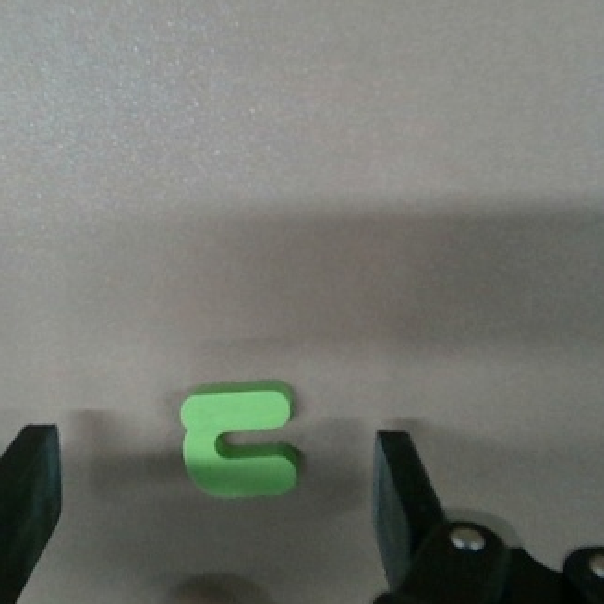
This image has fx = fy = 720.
With depth held fixed, what translation aligns the gripper with the green foam letter (centimetres)? Digits only. Use signs: + is right and up.
[0.3, 0.5]
